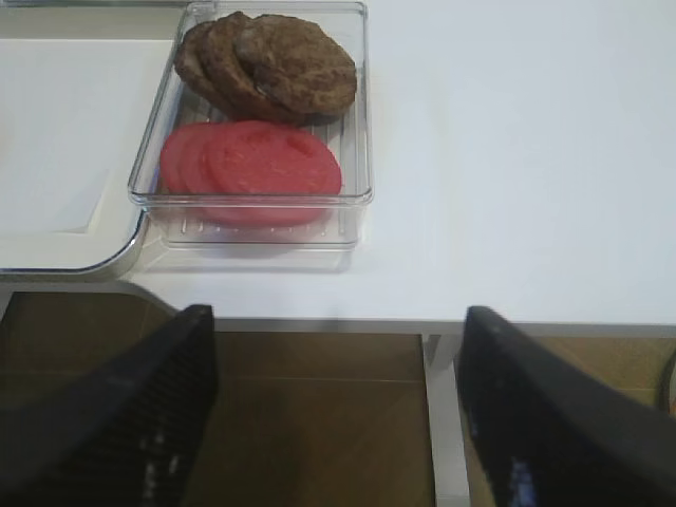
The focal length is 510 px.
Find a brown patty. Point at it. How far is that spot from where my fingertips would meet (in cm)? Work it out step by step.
Where the fingertips would meet: pixel (339, 343), depth: about 12.2 cm
Brown patty: pixel (297, 63), depth: about 34.8 cm
Forward = object depth - fingertip depth = 34.8 - 12.2 = 22.6 cm
Right of the fingertips: about -2.9 cm
Down from the fingertips: about -14.2 cm
Straight-line distance = sqrt(forward^2 + right^2 + down^2) = sqrt(22.6^2 + (-2.9)^2 + (-14.2)^2) = 26.8 cm
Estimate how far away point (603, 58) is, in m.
0.43
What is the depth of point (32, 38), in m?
0.44
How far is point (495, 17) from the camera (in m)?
0.46
